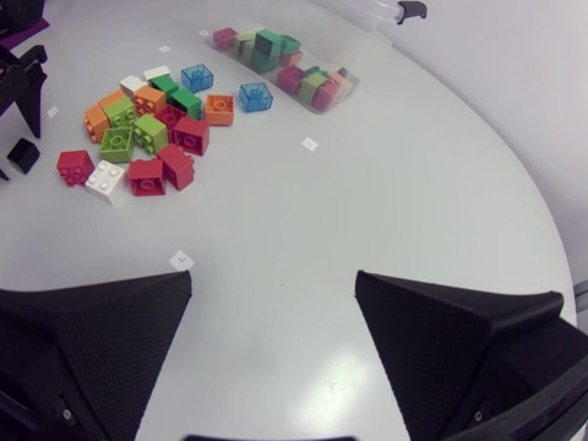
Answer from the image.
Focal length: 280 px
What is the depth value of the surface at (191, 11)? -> around 41.6 cm
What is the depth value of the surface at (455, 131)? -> around 44.3 cm
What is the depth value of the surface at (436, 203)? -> around 33.8 cm
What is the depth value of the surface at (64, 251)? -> around 19.0 cm
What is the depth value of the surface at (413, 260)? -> around 28.8 cm
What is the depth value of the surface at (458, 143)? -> around 42.6 cm
